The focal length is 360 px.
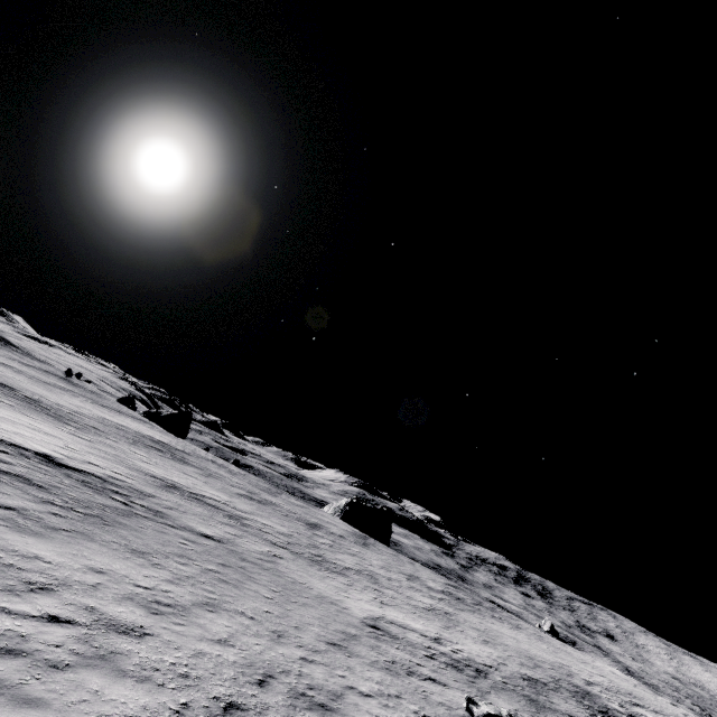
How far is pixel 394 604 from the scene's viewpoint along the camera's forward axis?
21.0 metres

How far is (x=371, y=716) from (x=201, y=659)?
3.99 m

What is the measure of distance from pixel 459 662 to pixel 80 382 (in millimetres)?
82975

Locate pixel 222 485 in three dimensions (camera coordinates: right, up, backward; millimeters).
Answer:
(-13918, -13002, -36656)

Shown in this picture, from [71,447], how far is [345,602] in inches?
693

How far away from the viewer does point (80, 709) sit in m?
4.54

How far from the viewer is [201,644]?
7414 mm

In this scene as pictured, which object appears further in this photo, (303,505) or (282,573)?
(303,505)

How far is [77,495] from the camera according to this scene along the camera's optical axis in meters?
13.1

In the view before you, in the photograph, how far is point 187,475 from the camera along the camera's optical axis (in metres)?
32.2

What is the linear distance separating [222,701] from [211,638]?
218cm

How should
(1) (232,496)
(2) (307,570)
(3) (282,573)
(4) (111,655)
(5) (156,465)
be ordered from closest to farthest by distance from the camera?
1. (4) (111,655)
2. (3) (282,573)
3. (2) (307,570)
4. (5) (156,465)
5. (1) (232,496)

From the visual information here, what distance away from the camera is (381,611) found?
59.1 ft

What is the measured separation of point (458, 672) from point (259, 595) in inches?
348

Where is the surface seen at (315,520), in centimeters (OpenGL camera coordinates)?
(-539, -2024, -4481)

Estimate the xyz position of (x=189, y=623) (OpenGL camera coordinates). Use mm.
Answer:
(-3796, -5964, -8070)

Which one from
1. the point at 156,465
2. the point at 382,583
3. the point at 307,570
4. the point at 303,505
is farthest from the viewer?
the point at 303,505

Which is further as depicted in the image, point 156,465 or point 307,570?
point 156,465

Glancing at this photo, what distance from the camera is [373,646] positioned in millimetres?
12484

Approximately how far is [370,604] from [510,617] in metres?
30.4

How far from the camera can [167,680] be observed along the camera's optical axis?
585 centimetres

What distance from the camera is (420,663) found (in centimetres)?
1310
